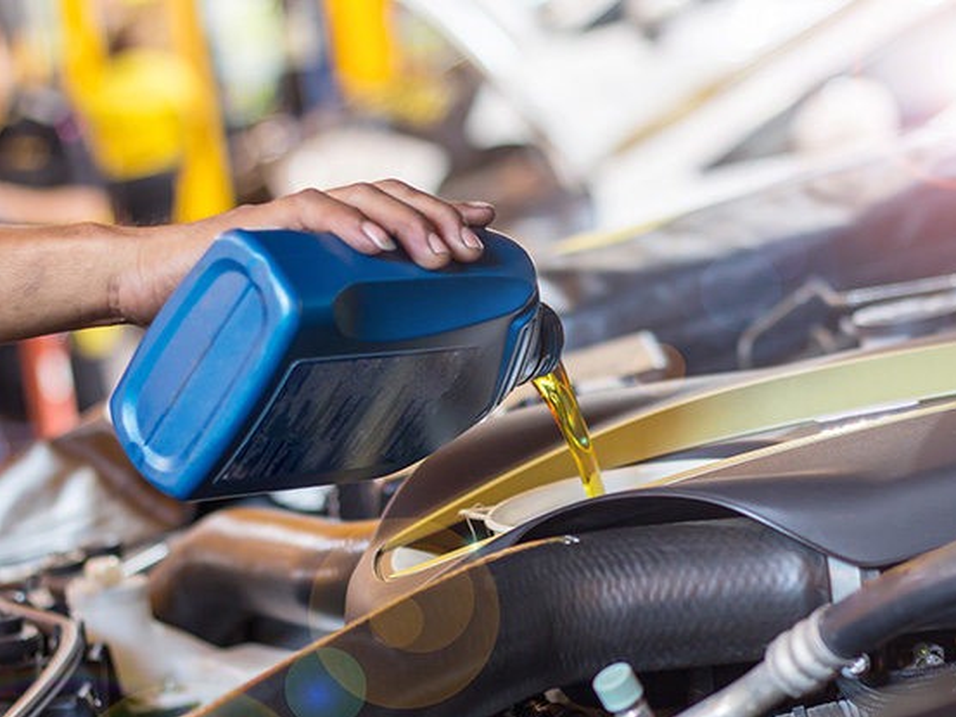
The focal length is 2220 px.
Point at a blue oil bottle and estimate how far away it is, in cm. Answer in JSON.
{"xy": [325, 361], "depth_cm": 96.5}
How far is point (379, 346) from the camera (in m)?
0.988
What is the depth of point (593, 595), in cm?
106.6
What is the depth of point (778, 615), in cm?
104.1
